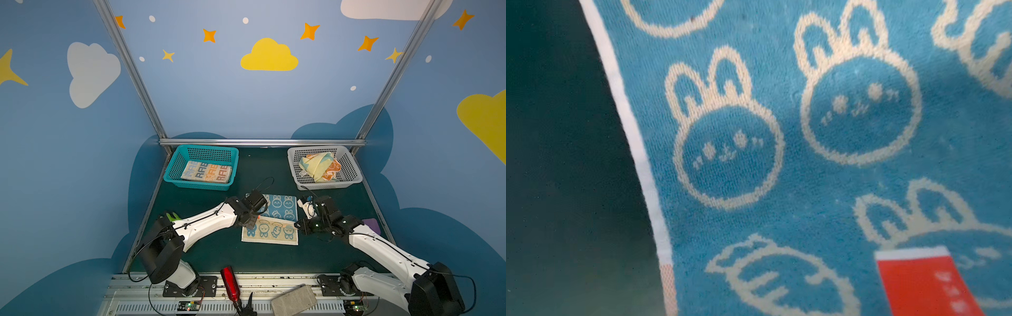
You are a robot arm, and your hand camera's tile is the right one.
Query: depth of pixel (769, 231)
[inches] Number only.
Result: 5.8
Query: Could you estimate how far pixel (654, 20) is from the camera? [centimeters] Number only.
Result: 14.4
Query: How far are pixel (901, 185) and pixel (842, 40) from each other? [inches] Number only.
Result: 2.4
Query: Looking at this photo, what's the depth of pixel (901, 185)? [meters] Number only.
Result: 0.150
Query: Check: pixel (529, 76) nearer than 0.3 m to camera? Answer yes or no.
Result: Yes
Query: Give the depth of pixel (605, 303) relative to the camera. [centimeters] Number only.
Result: 15.9
